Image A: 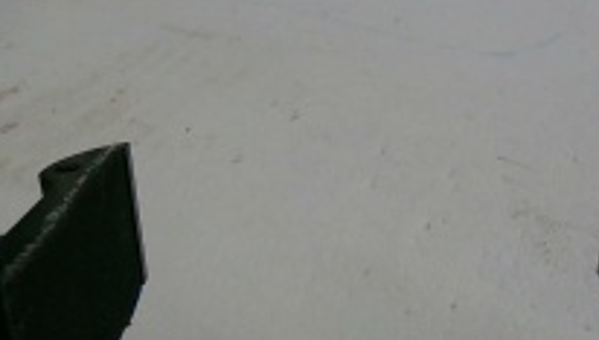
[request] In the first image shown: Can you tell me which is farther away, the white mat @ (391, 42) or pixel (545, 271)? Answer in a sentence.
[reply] Measured from the camera, the farther of the white mat @ (391, 42) and pixel (545, 271) is the white mat @ (391, 42).
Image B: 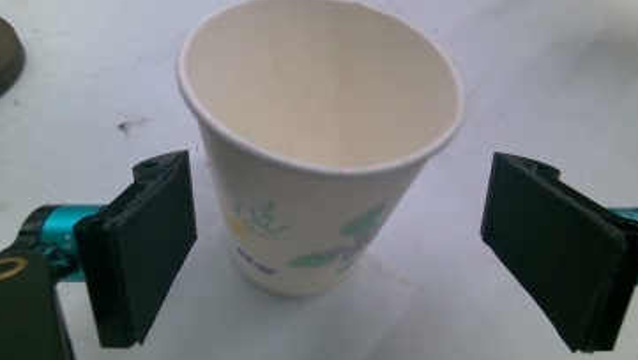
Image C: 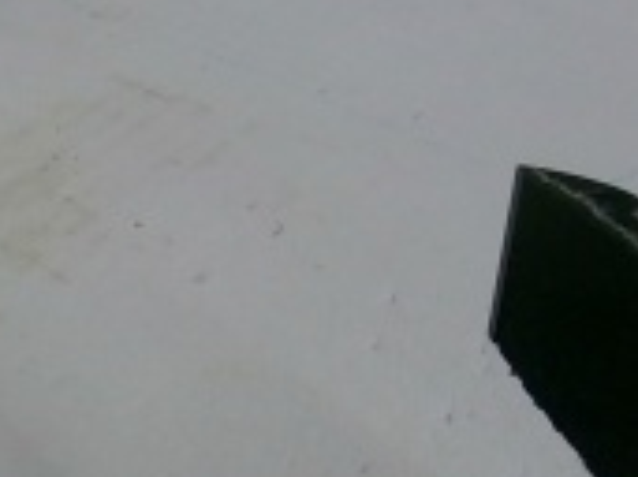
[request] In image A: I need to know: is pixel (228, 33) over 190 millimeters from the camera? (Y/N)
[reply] Y
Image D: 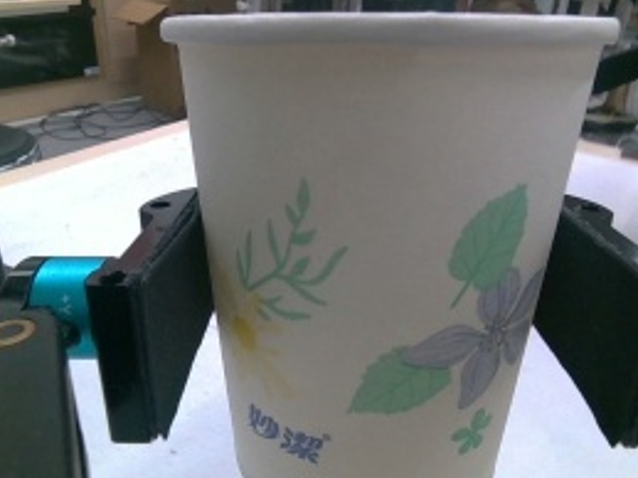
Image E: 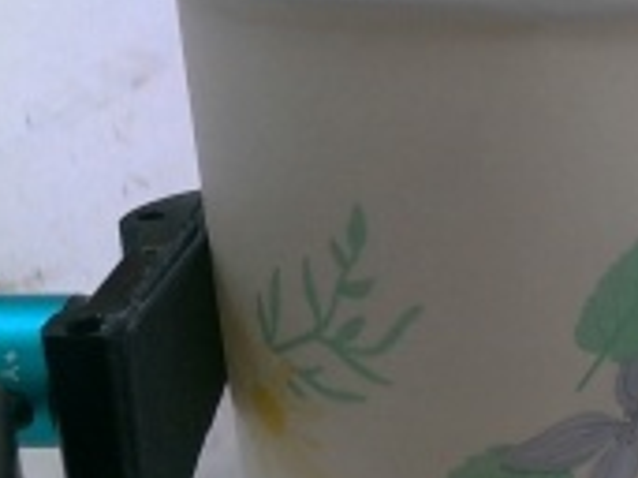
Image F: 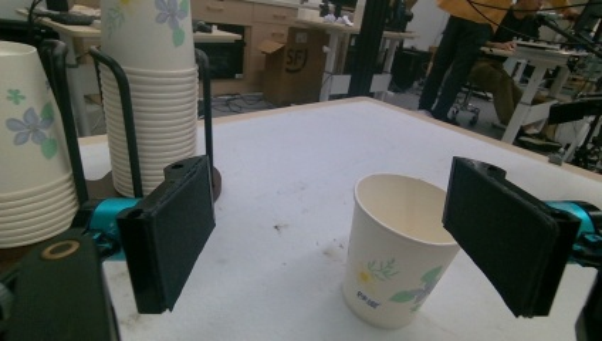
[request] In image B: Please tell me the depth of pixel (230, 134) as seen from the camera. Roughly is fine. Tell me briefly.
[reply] In camera coordinates, pixel (230, 134) has a depth of 74 millimeters.
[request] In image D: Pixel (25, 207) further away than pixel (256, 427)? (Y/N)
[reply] Y
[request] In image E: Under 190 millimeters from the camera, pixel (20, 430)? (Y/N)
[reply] Y
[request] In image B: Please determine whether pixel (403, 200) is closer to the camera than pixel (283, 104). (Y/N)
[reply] N
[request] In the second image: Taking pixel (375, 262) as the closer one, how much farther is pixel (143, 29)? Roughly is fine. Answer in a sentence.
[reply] The offset in depth of pixel (143, 29) relative to pixel (375, 262) is 87 millimeters.
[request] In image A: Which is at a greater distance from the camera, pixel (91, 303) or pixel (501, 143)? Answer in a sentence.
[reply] Between pixel (91, 303) and pixel (501, 143), the more distant from the lens is pixel (501, 143).
